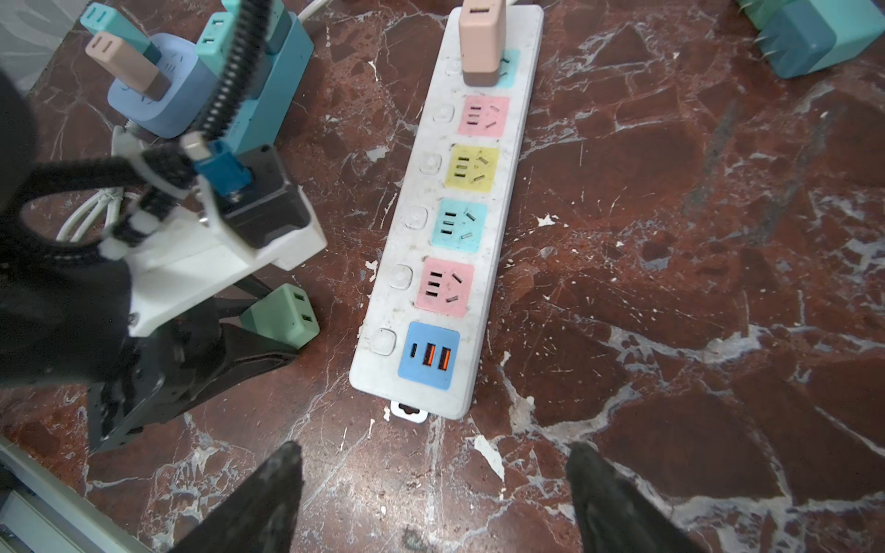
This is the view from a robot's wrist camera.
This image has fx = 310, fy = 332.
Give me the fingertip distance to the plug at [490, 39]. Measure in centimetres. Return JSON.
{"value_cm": 22.9}
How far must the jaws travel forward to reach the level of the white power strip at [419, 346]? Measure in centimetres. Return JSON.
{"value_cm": 9.9}
